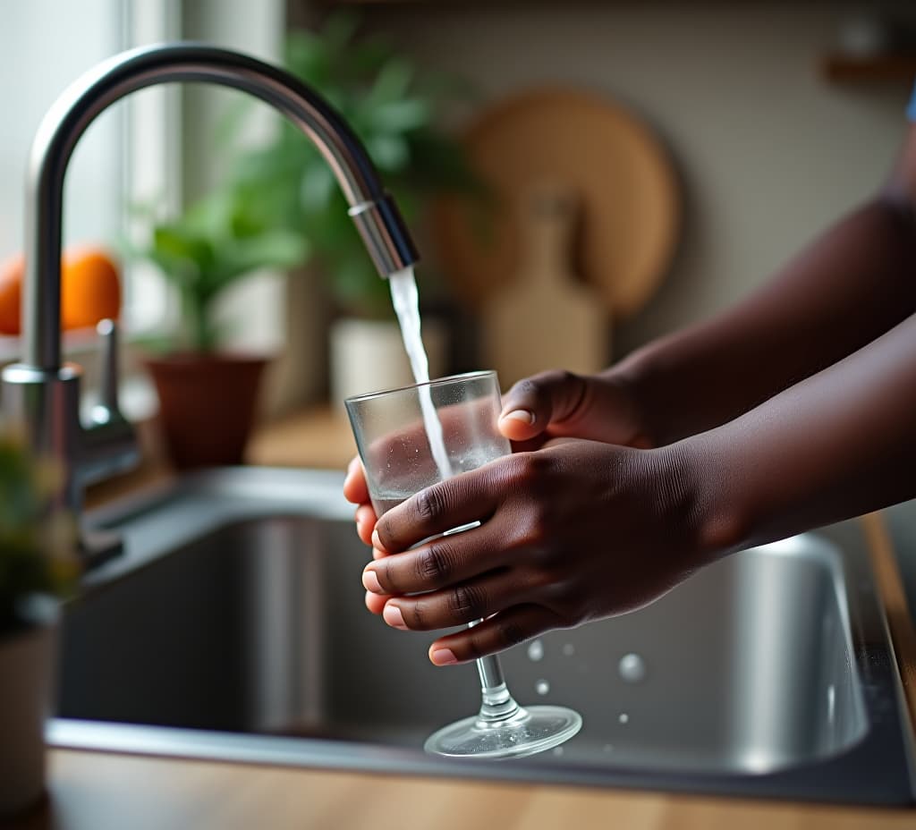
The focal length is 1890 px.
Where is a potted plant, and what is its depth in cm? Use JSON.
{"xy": [320, 204], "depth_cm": 177.5}
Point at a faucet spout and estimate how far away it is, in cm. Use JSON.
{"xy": [165, 71], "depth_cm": 112.2}
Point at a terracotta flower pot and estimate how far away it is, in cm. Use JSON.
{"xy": [206, 406], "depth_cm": 154.0}
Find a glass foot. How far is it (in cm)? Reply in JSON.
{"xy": [505, 732], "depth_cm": 93.3}
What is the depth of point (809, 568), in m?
1.29
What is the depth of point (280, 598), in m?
1.39
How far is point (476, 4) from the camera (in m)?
2.09
